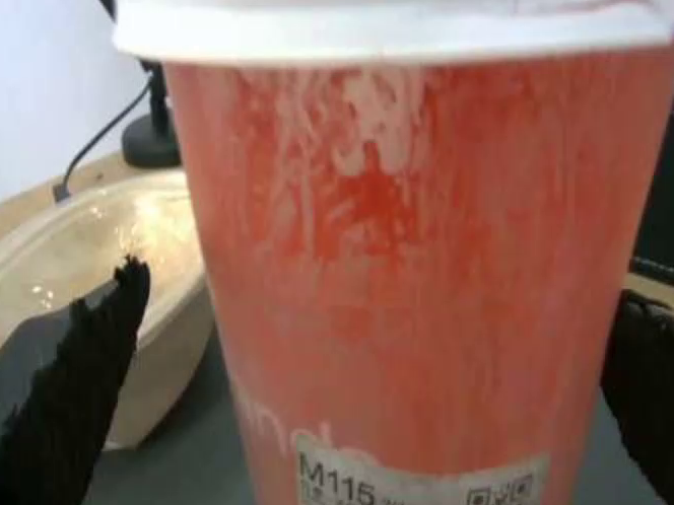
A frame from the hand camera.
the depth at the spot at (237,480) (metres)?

around 0.238 metres

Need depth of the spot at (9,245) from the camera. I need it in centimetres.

around 28.6 centimetres

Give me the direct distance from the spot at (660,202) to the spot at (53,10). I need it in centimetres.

around 85.1 centimetres

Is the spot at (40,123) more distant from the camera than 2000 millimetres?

no

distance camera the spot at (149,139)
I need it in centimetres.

around 61.5 centimetres

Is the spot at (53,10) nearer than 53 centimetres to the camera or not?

no

